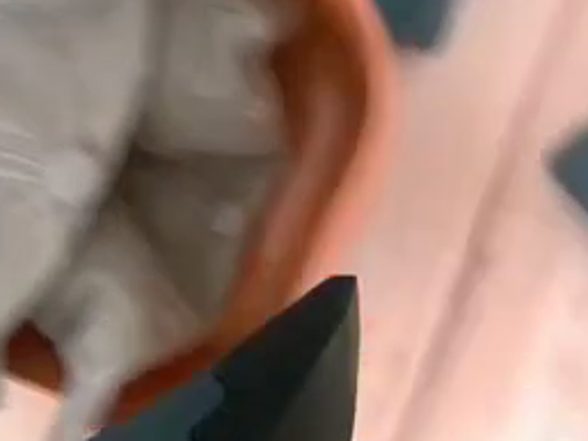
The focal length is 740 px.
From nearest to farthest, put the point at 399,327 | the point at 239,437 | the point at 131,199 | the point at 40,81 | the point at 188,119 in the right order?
1. the point at 239,437
2. the point at 40,81
3. the point at 188,119
4. the point at 131,199
5. the point at 399,327

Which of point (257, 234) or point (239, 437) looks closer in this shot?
point (239, 437)

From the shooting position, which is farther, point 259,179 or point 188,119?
point 259,179

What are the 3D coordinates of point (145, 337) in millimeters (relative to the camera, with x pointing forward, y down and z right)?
(267, 40, -49)

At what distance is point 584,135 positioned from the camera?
31.2cm

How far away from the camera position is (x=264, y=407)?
70 mm

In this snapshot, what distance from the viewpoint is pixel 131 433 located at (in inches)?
2.67

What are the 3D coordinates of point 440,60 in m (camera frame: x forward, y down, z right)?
(0.324, -0.072, 0.066)

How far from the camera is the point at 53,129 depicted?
24.2 centimetres

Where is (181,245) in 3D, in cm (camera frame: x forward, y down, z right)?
(31.2, 1.0, -4.4)

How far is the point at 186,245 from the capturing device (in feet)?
1.03

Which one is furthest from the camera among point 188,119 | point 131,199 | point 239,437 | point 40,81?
point 131,199

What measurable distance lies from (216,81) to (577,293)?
187 millimetres

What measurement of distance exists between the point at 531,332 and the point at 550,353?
0.01 metres

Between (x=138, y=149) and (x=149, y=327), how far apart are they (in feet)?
0.24

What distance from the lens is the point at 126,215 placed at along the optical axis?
0.29m

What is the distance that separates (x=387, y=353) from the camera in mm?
343

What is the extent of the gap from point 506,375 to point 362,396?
6.8cm

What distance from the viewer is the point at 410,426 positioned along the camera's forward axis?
34.5cm

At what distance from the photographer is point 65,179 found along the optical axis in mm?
246

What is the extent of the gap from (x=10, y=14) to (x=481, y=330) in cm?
22.7

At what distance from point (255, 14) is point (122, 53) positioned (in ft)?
0.15

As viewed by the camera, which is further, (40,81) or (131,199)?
(131,199)
